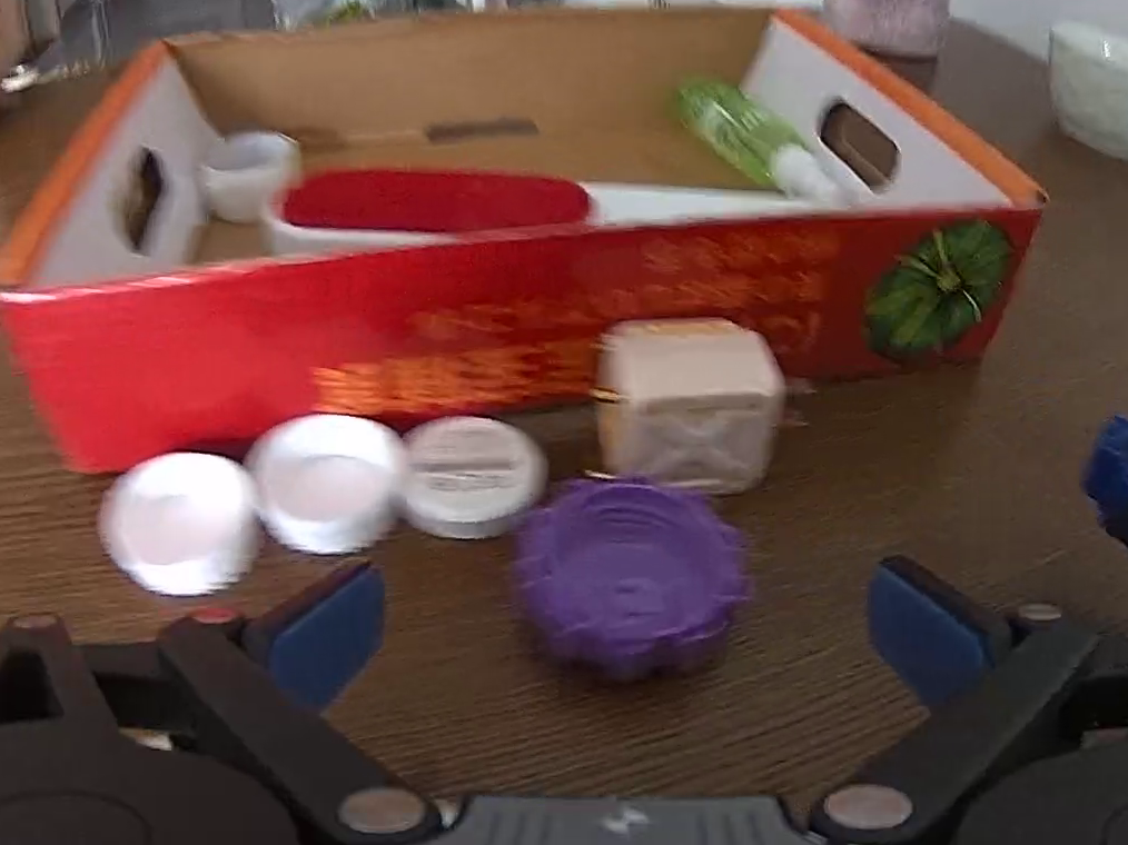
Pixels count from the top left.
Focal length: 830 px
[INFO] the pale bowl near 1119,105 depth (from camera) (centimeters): 47.6
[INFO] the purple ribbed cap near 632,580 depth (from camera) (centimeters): 18.9
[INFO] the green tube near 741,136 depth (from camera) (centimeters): 38.7
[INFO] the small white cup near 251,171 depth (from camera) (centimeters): 32.4
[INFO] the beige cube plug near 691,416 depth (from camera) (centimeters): 21.9
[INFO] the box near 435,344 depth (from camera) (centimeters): 22.7
